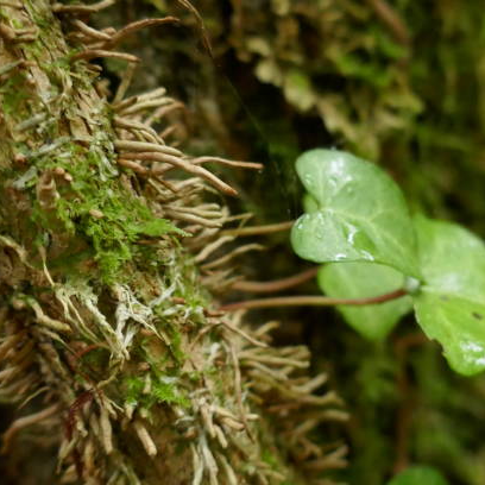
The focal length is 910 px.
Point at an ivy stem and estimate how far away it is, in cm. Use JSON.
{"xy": [309, 302], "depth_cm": 11.9}
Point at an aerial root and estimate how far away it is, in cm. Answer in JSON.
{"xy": [25, 424], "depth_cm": 10.8}
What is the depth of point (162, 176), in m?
0.10
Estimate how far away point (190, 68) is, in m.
0.13
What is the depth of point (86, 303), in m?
0.10
